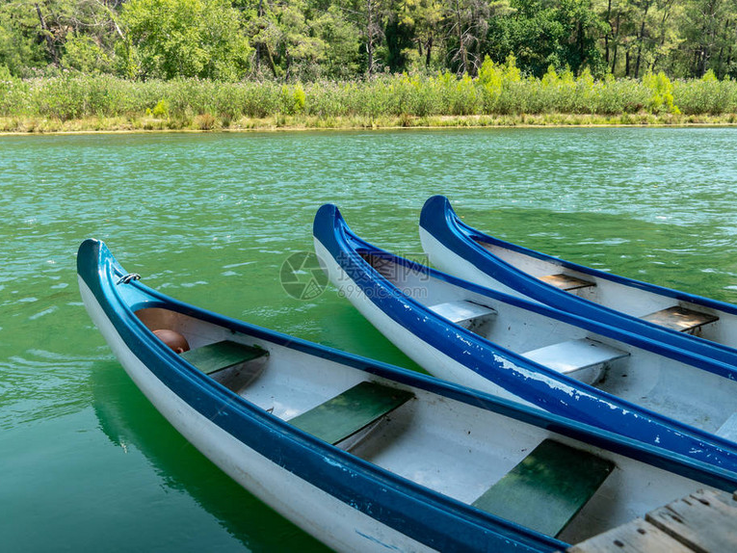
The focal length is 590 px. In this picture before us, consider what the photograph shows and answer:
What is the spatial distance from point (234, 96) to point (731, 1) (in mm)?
46262

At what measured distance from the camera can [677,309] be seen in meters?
5.02

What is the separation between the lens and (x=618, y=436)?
262cm

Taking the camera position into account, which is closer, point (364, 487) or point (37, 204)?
point (364, 487)

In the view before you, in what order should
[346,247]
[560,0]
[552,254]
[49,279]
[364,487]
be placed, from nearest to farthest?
[364,487] → [346,247] → [49,279] → [552,254] → [560,0]

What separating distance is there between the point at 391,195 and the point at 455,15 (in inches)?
1705

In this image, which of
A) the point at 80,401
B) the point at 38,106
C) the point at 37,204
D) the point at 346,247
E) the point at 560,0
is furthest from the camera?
the point at 560,0

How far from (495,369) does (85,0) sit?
51884 mm

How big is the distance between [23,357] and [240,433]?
127 inches

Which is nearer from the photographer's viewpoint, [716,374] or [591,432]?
[591,432]

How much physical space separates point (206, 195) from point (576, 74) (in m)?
48.6

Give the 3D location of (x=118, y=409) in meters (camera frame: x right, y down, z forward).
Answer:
(-1.93, 1.03, 4.49)

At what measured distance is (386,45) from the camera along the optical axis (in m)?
53.5

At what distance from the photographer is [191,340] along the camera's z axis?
4766 mm

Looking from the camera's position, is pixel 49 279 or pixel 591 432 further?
pixel 49 279

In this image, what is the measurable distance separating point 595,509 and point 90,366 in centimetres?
426

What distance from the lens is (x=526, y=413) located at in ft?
9.38

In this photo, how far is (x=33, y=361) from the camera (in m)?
5.19

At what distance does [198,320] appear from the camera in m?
4.70

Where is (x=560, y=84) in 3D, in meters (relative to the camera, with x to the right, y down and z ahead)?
(11.61, -11.65, 35.95)

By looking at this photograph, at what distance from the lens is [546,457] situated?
2812 millimetres

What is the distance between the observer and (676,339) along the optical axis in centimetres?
411

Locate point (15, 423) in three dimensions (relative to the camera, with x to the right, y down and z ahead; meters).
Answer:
(-2.60, 1.09, 4.29)
